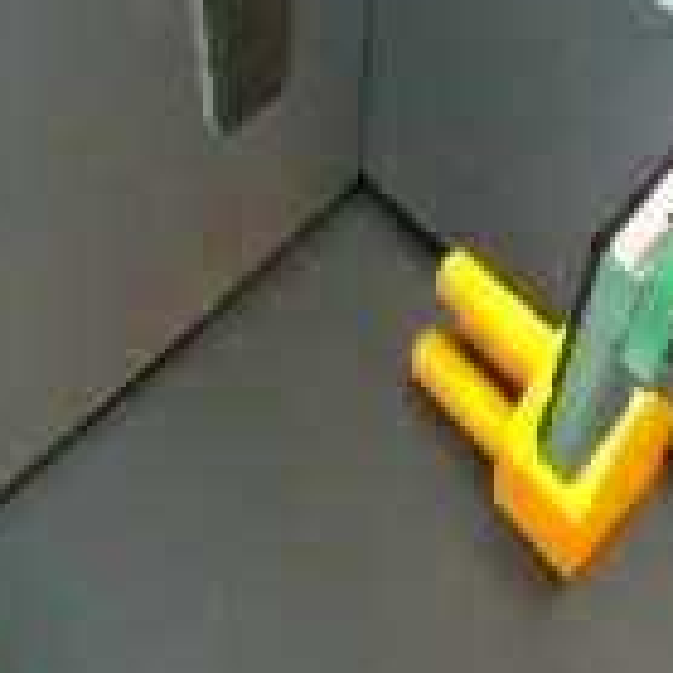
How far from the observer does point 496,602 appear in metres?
0.30

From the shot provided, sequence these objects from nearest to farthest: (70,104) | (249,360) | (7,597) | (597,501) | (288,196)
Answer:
(597,501)
(7,597)
(70,104)
(249,360)
(288,196)

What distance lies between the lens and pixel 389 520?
0.32 metres

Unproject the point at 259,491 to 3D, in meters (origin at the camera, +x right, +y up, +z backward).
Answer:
(-0.034, -0.051, -0.330)

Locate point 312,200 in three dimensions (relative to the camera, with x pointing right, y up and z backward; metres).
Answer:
(-0.013, 0.053, -0.400)

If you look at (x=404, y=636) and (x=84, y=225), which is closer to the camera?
(x=404, y=636)

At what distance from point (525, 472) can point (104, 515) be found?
0.583 feet

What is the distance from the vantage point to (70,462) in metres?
0.34

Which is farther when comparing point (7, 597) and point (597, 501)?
point (7, 597)

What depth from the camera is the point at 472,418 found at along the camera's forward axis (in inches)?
12.83

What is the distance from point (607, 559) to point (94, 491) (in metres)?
0.22

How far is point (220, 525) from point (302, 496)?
36 mm

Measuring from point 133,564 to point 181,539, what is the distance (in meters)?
0.02

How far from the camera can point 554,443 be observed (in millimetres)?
139

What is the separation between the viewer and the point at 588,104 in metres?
0.35

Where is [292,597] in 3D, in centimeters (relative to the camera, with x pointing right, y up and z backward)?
(-1.8, -8.0, -30.6)

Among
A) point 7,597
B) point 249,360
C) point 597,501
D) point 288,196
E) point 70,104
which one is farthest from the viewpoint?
point 288,196

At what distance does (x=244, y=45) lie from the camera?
6.78 inches

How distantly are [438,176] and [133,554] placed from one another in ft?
0.67

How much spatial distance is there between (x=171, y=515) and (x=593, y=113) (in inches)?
9.23

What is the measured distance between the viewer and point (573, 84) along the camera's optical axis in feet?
1.18

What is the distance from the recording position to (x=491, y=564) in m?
0.31

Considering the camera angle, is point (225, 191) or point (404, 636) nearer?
point (404, 636)
